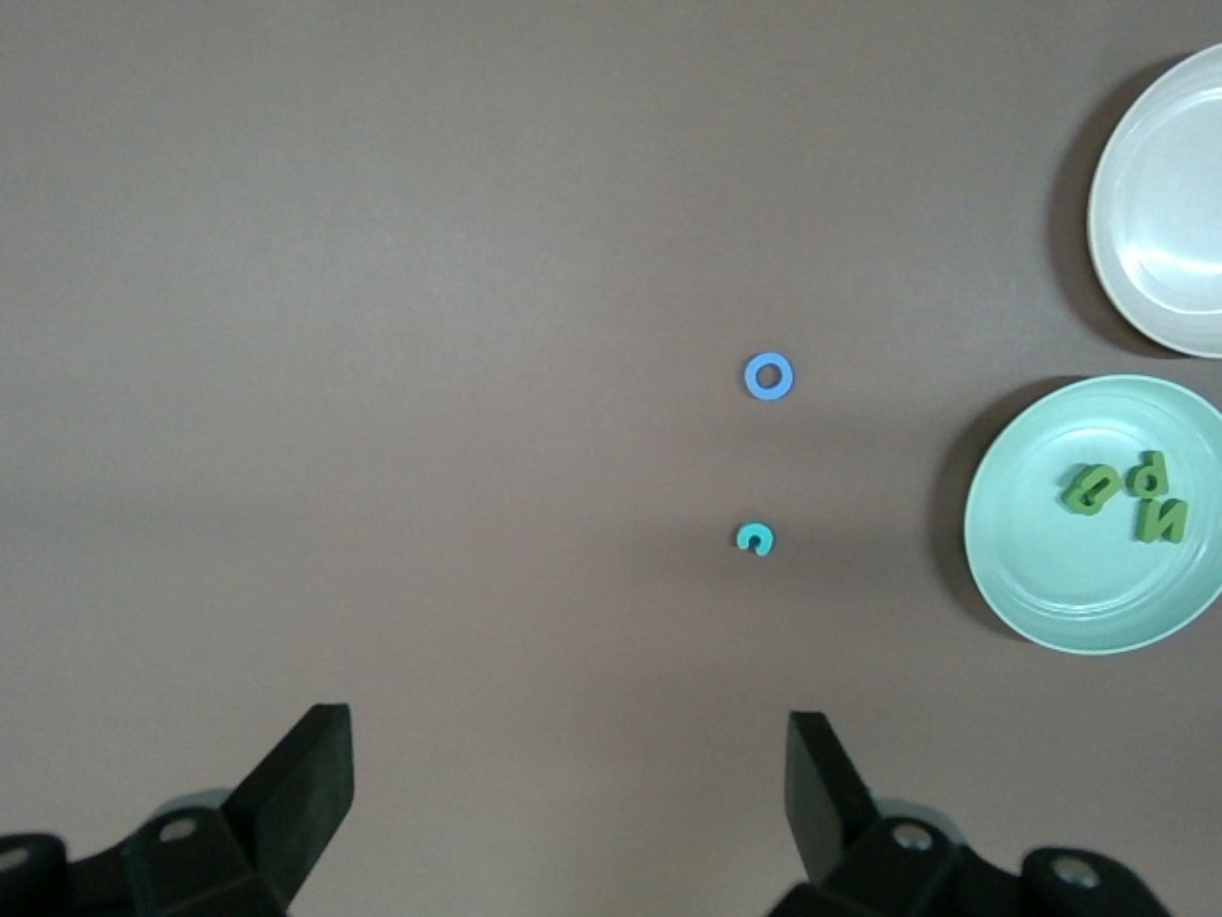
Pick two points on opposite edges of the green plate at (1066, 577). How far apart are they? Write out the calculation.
Actual size ~ 19.6 cm
Edge pixels: (1093, 379), (1093, 652)
Apparent size = 652 - 379 = 273 px
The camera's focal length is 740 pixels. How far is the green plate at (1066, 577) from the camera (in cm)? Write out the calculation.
Distance = focal length * actual size / apparent size = 740 * 19.6 / 273 = 53.1 cm
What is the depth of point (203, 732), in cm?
56.8
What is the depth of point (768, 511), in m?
0.532
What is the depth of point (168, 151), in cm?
49.5
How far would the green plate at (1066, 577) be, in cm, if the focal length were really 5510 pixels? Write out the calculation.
Distance = focal length * actual size / apparent size = 5510 * 19.6 / 273 = 395.6 cm
